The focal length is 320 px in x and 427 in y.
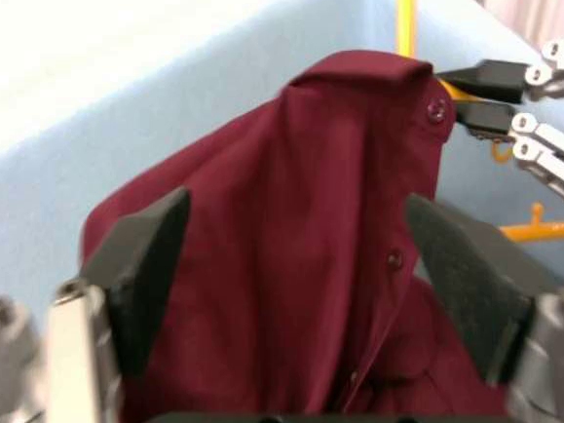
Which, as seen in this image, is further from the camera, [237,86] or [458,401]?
[237,86]

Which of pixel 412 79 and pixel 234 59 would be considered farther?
pixel 234 59

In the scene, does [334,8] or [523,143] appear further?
[334,8]

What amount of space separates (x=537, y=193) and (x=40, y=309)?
2.674ft

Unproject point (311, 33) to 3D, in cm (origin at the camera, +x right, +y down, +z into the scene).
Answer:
(5.3, -24.7, 58.4)

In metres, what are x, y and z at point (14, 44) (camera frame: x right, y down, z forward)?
(-0.419, -0.196, 0.471)

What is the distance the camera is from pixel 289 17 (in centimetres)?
55.7

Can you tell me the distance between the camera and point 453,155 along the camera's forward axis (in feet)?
1.88

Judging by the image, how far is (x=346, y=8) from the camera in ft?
1.94

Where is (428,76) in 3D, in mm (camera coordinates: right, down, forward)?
(89, -62, 195)

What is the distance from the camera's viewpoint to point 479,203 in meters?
0.56

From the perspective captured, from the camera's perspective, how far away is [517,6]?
2.889 feet

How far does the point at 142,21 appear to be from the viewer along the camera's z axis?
0.55 metres

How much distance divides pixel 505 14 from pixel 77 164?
1.11 meters

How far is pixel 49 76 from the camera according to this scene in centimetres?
50.7

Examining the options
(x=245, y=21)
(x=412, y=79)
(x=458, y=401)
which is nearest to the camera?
(x=412, y=79)

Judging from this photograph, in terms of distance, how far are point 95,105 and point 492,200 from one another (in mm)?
655

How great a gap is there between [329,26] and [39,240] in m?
0.58

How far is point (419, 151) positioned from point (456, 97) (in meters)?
0.06

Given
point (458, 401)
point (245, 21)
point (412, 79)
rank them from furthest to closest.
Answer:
point (245, 21), point (458, 401), point (412, 79)

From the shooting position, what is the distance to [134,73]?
0.49 metres

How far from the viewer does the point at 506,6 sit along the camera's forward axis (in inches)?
35.46

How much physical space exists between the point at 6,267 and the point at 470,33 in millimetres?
787
